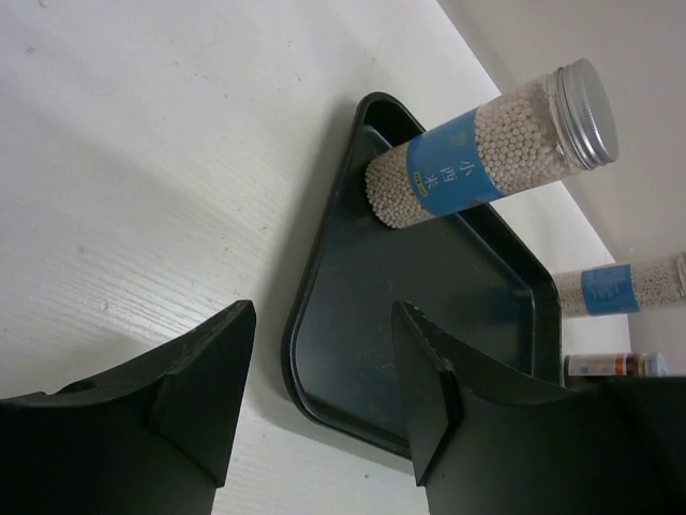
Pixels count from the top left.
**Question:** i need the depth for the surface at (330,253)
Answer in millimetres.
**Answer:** 271 mm.

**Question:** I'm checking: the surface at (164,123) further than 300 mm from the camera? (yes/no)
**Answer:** No.

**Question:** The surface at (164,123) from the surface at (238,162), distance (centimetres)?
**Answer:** 4.3 cm.

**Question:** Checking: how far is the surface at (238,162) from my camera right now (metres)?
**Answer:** 0.236 m.

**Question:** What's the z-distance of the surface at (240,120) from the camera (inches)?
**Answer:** 9.6 in.

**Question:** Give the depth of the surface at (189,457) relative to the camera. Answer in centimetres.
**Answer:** 8.9 cm.

